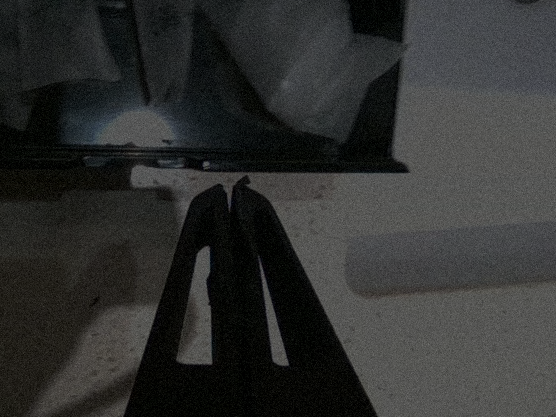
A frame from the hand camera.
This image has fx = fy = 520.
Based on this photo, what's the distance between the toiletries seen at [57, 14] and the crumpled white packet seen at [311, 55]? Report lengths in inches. 4
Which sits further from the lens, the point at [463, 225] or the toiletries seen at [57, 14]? point at [463, 225]
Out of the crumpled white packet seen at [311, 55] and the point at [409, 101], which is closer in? crumpled white packet seen at [311, 55]
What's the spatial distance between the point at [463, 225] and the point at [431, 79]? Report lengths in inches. 5
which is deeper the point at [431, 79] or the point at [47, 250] point at [431, 79]
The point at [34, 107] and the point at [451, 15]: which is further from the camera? point at [451, 15]
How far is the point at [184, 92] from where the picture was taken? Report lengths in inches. 9
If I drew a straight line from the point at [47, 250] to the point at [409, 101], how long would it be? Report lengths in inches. 12
